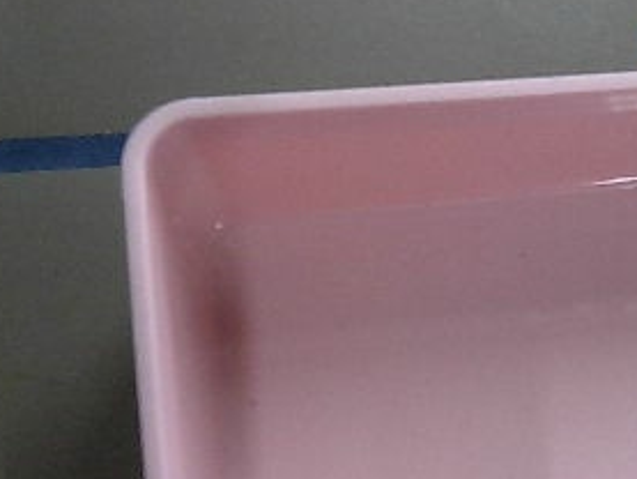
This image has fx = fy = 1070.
(1) How far away does point (19, 450) sit from the point where this was shot?
Solution: 12.5 in
(2) How far away does point (405, 293) sit from the point where this was shot?
Solution: 13.0 in
(3) How far away does point (56, 21) sit from the point where this was shot?
Solution: 13.3 in
(4) How far away does point (343, 392) sit from the point where this was shot?
Solution: 12.7 in
(5) How far away does point (412, 178) sit from the point where this was shot?
Solution: 11.8 in
